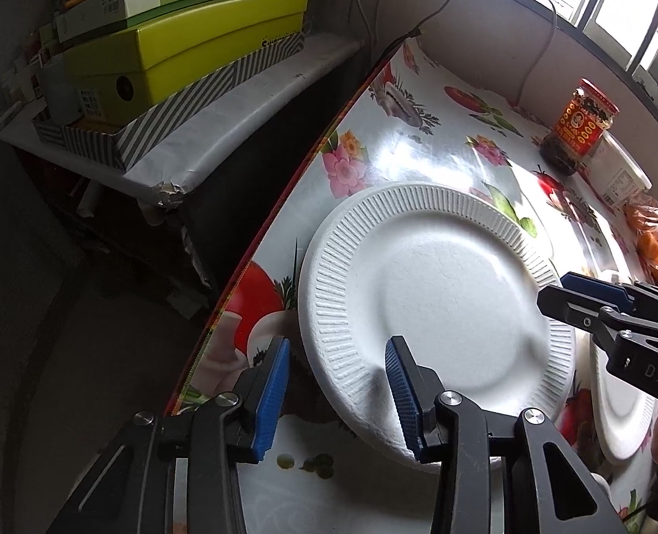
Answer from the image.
What's the depth to the spot at x=240, y=303? I need it in mm.
124
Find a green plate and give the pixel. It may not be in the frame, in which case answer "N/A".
N/A
The spot at x=209, y=255: how much farther than the spot at x=448, y=421? I need it in mm.
242
